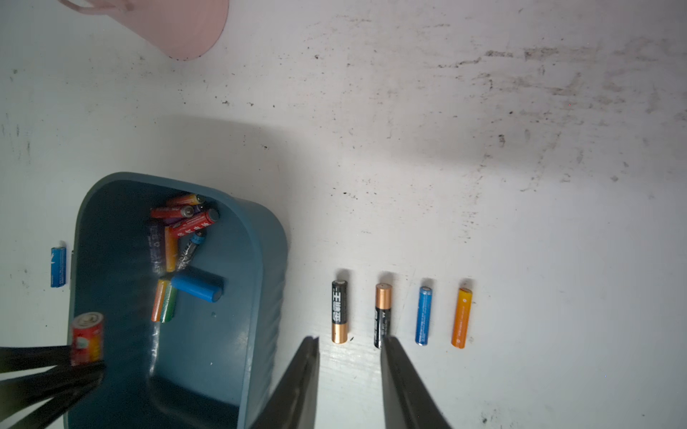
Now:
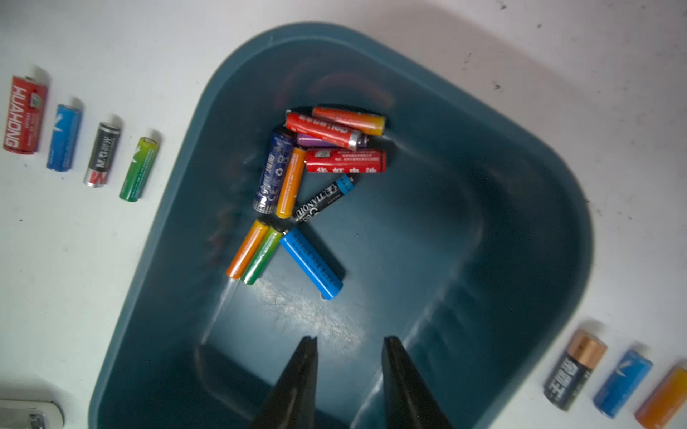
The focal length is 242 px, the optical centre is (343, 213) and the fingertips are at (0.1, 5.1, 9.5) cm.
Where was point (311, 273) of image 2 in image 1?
[200, 294]
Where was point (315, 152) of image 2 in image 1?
[173, 226]
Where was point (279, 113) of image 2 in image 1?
[145, 212]
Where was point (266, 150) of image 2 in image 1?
[144, 234]
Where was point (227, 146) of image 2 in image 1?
[108, 243]
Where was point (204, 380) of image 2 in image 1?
[156, 402]
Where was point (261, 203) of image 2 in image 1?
[155, 266]
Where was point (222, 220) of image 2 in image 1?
[135, 284]
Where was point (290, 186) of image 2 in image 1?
[168, 250]
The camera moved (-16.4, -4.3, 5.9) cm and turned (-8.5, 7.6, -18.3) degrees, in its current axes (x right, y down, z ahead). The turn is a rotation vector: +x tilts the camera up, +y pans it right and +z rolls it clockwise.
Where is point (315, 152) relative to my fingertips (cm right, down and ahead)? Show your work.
In image 1: (173, 226)
Lens distortion: small
With the camera's turn undone = (173, 226) rotated by (8.5, -7.6, 18.3) degrees = (127, 123)
Parallax in x = 127 - 315 = -188 px
Pixels from centre = 127 - 343 = -216 px
Depth = (focal length * move right - pixels from centre * move ahead) / parallax = (242 * (-16.4) - (-216) * 5.9) / (-188) = (-3968.8 - (-1274.4)) / (-188) = -2694.4 / (-188) = 14.3 cm
Right of the camera ≈ -1.7 cm
Down from the camera ≈ -3.4 cm
Offset = (right, down, depth) - fingertips = (-1.7, -3.4, 14.3) - (0.1, 5.1, 9.5) = (-1.8, -8.5, 4.8) cm
Would the fingertips close on that exact spot? no
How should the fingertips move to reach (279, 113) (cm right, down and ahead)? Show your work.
In image 1: (145, 212)
Lens distortion: small
With the camera's turn undone = (145, 212) rotated by (8.5, -7.6, 18.3) degrees = (95, 95)
Parallax in x = 95 - 279 = -184 px
Pixels from centre = 95 - 343 = -248 px
Depth = (focal length * move right - pixels from centre * move ahead) / parallax = (242 * (-16.4) - (-248) * 5.9) / (-184) = (-3968.8 - (-1463.2)) / (-184) = -2505.6 / (-184) = 13.6 cm
Right of the camera ≈ -3.6 cm
Down from the camera ≈ -5.3 cm
Offset = (right, down, depth) - fingertips = (-3.6, -5.3, 13.6) - (0.1, 5.1, 9.5) = (-3.7, -10.4, 4.1) cm
Would the fingertips close on that exact spot? no
